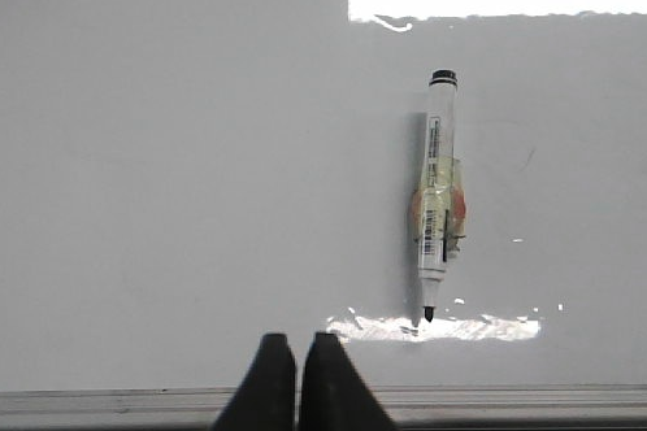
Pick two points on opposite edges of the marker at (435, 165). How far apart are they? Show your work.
Physical span ≈ 12.7 cm
Edge pixels: (435, 72), (435, 304)
Span in the image = 304 − 72 = 232 px
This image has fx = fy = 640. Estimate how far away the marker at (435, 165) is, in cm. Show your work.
Depth = focal length × physical span ÷ span in the image = 640 × 12.7 ÷ 232 = 35.0 cm
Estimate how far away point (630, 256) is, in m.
0.354
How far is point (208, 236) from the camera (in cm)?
35.2
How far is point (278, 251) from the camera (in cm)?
35.0
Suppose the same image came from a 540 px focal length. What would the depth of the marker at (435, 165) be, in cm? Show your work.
Depth = focal length × physical span ÷ span in the image = 540 × 12.7 ÷ 232 = 29.6 cm
